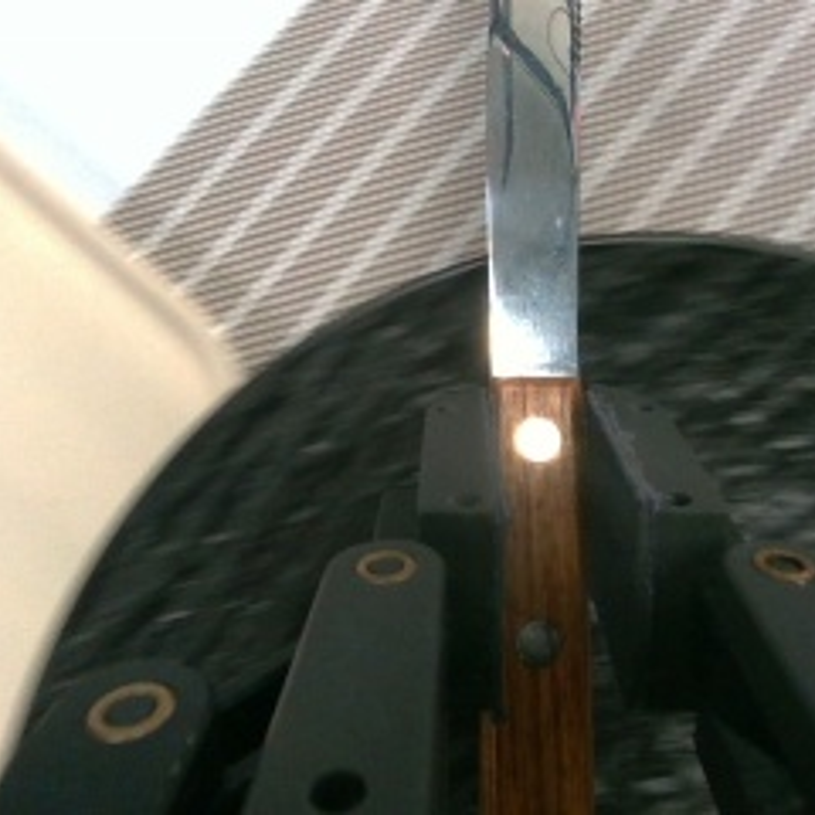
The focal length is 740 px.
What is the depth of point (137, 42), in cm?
16.5
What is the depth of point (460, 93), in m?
0.16
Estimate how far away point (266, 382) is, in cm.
12.4
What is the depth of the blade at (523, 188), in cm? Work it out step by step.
Actual size ≈ 1.2 cm
Endpoints: (487, 188), (575, 188)
Size in pixels = 575 − 487 = 88 px
Distance = focal length × actual size ÷ size in pixels = 740 × 1.2 ÷ 88 = 10.1 cm
